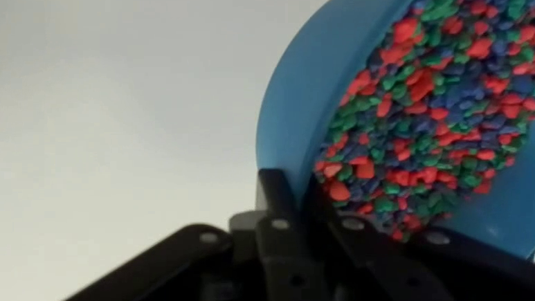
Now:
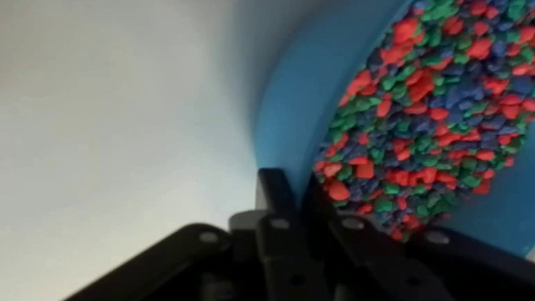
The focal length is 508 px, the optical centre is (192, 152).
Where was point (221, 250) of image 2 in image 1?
on the gripper
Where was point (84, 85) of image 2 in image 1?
[16, 59]
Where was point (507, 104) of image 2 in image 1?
moved
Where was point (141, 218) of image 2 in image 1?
[58, 155]
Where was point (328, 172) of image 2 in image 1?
moved
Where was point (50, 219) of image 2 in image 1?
out of view
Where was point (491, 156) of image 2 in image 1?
moved
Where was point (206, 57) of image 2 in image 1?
[104, 43]
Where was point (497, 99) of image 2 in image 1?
moved
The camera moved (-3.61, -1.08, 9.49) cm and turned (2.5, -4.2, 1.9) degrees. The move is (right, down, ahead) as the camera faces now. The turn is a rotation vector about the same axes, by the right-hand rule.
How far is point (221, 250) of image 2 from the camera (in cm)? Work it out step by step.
In image 1: it moves with the camera, so can't triangulate
Depth: about 11.7 cm
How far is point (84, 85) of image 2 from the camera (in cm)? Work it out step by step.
In image 1: (16, 59)
Lens distortion: small
With the camera's turn undone = (16, 59) rotated by (-2.5, 4.2, -1.9) degrees = (55, 89)
Disparity in x = 55 - 84 = -29 px
Pixels from centre = 55 - 192 = -137 px
Depth = (focal length * move right - pixels from centre * move ahead) / disparity = (508 * (-3.61) - (-137) * 9.49) / (-29) = (-1833.88 - (-1300.13)) / (-29) = -533.75 / (-29) = 18.4 cm
